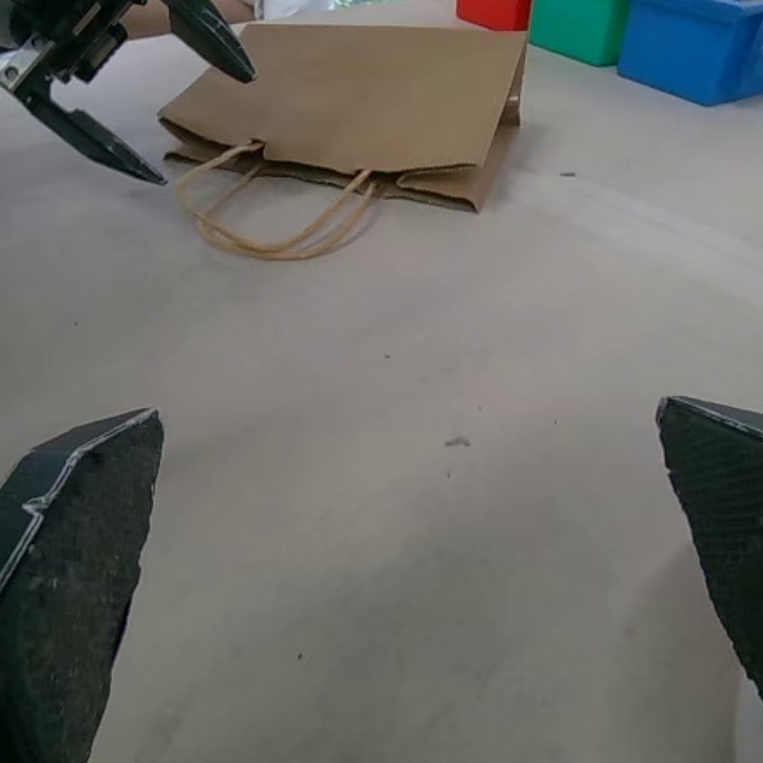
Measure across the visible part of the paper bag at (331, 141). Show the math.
Physical span ≈ 19.8 cm
Edges: (179, 138), (506, 145)
Span in the image = √((506 − 179)² + (145 − 138)²) = 327 px
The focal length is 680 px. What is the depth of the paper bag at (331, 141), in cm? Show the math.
Distance = focal length × physical span / span in the image = 680 × 19.8 / 327 = 41.2 cm
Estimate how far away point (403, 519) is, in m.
0.198
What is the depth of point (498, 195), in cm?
36.2
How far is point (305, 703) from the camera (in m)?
0.157
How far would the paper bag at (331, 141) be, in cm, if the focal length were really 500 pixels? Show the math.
Distance = focal length × physical span / span in the image = 500 × 19.8 / 327 = 30.3 cm
